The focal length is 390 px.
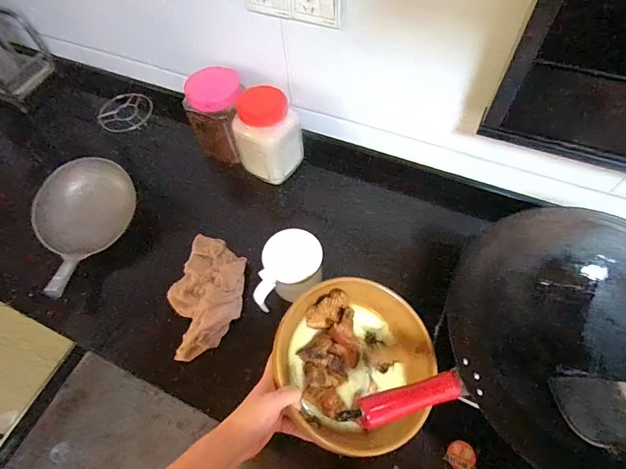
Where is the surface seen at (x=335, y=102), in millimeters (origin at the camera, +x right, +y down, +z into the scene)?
(42, -257, 750)

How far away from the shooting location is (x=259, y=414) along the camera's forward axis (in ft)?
1.480

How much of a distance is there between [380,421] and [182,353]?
14.61 inches

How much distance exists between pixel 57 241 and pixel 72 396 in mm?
962

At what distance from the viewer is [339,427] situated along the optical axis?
0.499 m

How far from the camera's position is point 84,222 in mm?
752

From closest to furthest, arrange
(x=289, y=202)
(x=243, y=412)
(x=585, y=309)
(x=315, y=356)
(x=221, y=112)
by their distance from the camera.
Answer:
(x=243, y=412) → (x=315, y=356) → (x=585, y=309) → (x=221, y=112) → (x=289, y=202)

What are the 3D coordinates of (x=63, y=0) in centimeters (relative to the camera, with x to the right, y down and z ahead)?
(-63.0, -59.2, 97.1)

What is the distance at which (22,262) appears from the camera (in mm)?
1051

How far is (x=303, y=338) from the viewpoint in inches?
21.78

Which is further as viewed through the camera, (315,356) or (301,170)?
(301,170)

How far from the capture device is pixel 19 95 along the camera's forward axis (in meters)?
0.995

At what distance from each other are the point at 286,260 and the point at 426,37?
420 millimetres

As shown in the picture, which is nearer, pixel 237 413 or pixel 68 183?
pixel 237 413

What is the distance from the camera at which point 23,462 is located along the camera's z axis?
1309mm

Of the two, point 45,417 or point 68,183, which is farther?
point 45,417

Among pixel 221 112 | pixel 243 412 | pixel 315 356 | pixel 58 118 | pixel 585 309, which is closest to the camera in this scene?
pixel 243 412

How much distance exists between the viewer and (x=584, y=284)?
0.586 m

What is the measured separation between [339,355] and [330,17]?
19.94 inches

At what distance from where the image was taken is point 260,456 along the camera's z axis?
1.190 metres

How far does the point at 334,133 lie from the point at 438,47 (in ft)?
0.828

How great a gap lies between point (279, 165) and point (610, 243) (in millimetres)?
578

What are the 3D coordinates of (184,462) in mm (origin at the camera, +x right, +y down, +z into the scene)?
(-138, 246, 415)
